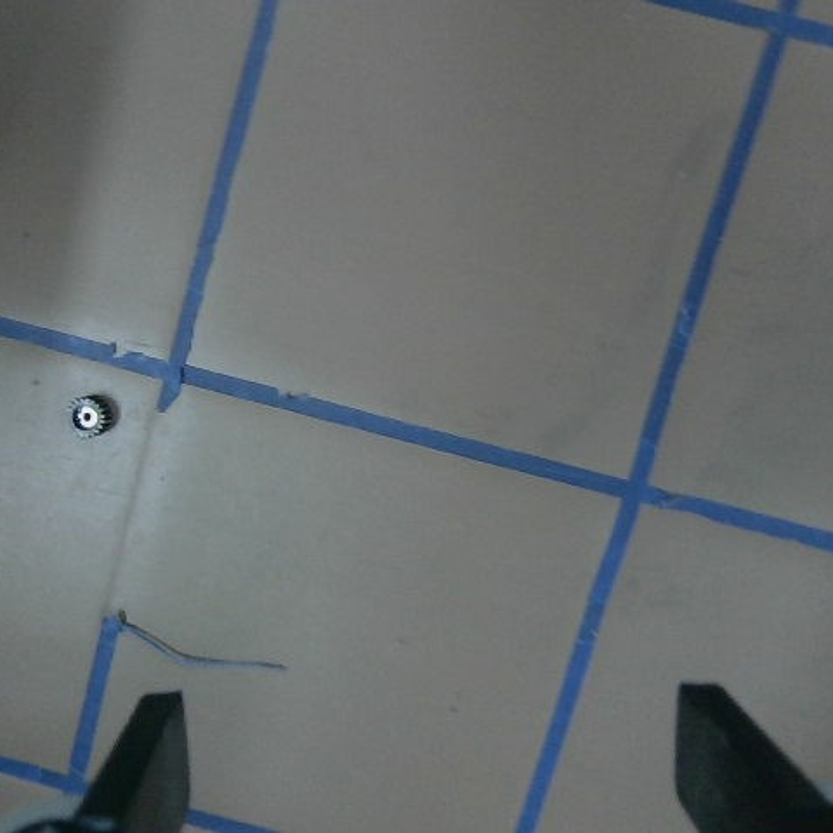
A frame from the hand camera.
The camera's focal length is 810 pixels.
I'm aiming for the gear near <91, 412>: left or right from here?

Left

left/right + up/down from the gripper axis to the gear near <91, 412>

15.7 cm left, then 3.1 cm up

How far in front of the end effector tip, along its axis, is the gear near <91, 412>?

26.7 cm

